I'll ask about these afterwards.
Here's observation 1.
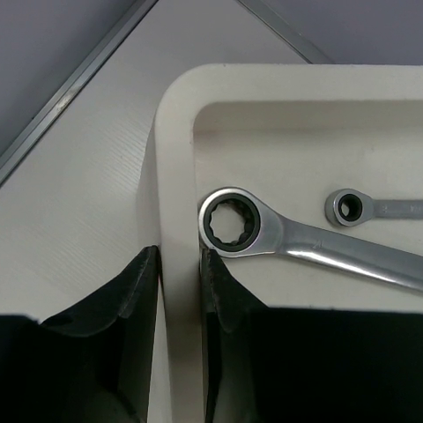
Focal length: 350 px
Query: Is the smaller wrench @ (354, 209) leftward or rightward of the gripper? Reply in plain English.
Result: With respect to the fingers, the smaller wrench @ (354, 209) is located on the right.
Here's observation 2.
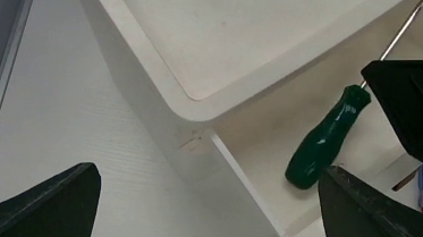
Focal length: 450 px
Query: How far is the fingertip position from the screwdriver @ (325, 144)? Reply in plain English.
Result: The screwdriver @ (325, 144) sits 22.7 centimetres from the gripper's fingertips.
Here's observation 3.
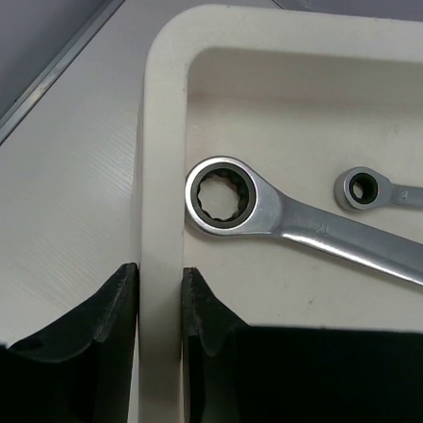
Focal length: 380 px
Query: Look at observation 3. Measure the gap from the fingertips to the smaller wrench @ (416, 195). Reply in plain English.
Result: From the fingertips, the distance to the smaller wrench @ (416, 195) comes to 11.2 centimetres.
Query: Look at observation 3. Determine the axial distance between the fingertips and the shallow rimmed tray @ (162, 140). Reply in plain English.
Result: Projected onto the approach axis, the distance from the fingertips to the shallow rimmed tray @ (162, 140) comes to 1.8 centimetres.
